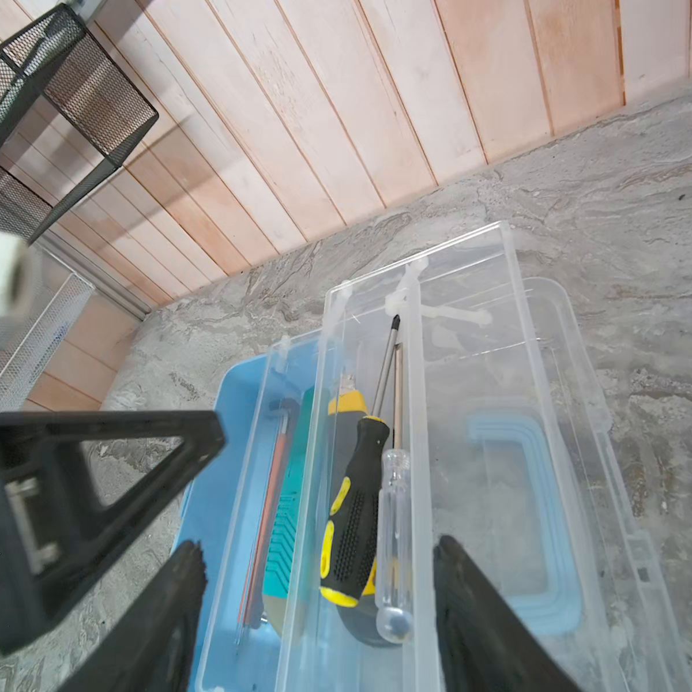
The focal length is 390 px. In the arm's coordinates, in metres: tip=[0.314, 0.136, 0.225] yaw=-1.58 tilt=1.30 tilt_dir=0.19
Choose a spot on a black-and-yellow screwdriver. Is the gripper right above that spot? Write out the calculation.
Black-and-yellow screwdriver: pixel (346, 563)
Where the gripper would land: (523, 655)
Error right in the picture ≈ -0.036 m
Error up in the picture ≈ 0.023 m
Picture right, in the arm's axes = (cos(yaw), sin(yaw)) = (cos(-1.58), sin(-1.58)) = (-0.009, -1.000)
Picture up, in the arm's axes = (-sin(yaw), cos(yaw)) = (1.000, -0.009)
Move = error right × picture right + error up × picture up = -0.036 × (-0.009, -1.000) + 0.023 × (1.000, -0.009) = (0.023, 0.036) m
Goal = tip + move = (0.314, 0.136) + (0.023, 0.036) = (0.337, 0.172) m
Length of the move = √(0.023² + 0.036²) = 0.043 m
Lined up (within 0.02 m)? 0.043 ≥ 0.02, so no
